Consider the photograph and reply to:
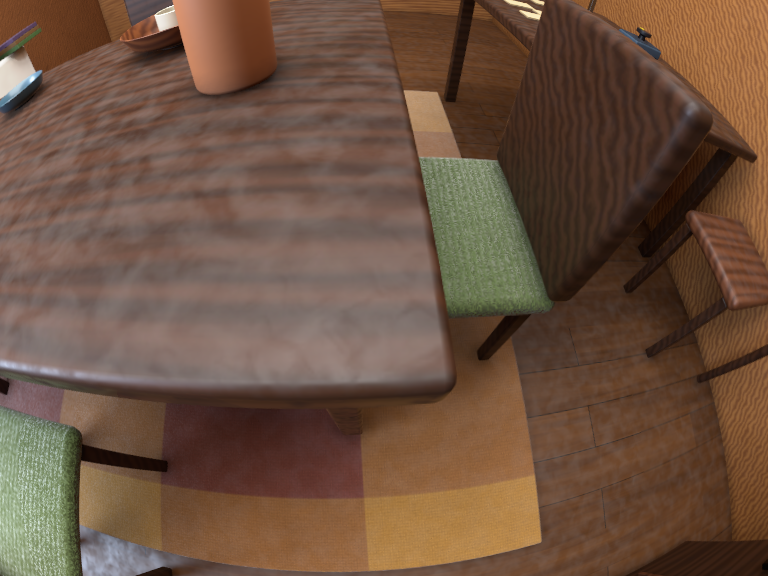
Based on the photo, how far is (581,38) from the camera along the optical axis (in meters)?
0.40

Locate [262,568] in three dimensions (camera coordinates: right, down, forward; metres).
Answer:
(-0.322, 0.743, 0.675)

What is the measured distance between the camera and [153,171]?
32.1 cm

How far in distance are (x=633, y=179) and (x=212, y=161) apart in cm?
51.3

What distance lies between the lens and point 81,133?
377 millimetres

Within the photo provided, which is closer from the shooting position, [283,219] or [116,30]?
[283,219]

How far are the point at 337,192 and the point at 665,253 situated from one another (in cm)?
121.3

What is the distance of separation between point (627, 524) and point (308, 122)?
1344 millimetres

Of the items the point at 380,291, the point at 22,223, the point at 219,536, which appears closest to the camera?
the point at 380,291

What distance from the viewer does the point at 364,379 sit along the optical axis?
0.23 m

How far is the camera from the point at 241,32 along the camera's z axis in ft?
1.09

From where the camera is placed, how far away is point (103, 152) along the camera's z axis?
0.34 meters

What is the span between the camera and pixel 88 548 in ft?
1.97

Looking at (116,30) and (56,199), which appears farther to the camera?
(116,30)

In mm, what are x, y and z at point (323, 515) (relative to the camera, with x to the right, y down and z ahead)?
(-158, 593, 767)

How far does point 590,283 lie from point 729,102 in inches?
39.97

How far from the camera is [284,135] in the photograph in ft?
1.15

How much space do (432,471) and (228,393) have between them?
788 mm

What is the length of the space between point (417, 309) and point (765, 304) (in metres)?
1.33

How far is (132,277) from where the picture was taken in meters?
0.25

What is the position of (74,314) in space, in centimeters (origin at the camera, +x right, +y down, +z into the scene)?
(-28.3, 2.4, 23.0)

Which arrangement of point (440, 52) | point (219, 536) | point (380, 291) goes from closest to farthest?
point (380, 291) < point (219, 536) < point (440, 52)

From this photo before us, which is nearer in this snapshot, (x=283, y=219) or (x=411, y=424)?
(x=283, y=219)
